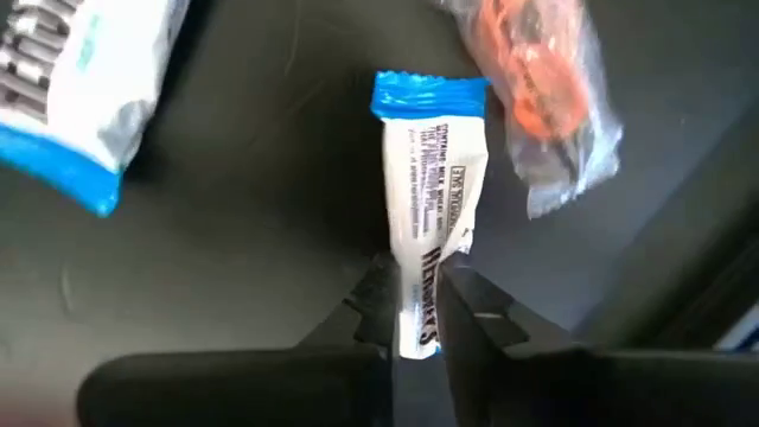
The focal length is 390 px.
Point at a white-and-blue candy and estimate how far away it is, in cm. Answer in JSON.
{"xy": [429, 195], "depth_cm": 9.6}
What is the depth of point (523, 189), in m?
0.114
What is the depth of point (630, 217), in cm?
12.0
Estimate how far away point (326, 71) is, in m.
0.099
